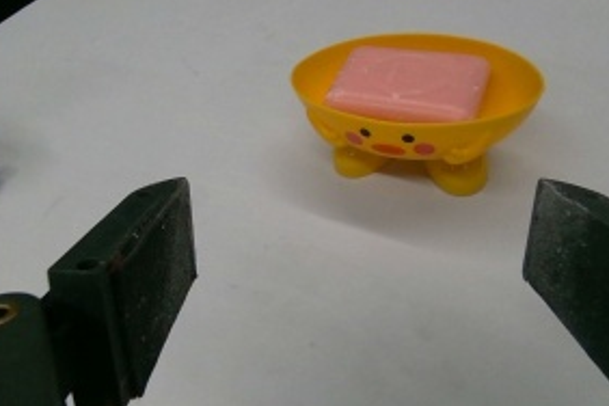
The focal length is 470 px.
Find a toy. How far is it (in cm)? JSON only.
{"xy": [370, 141], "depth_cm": 22.9}
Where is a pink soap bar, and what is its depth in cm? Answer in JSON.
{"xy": [396, 85], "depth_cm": 23.3}
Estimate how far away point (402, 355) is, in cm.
20.0
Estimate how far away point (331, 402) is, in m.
0.19
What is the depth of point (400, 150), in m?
0.23
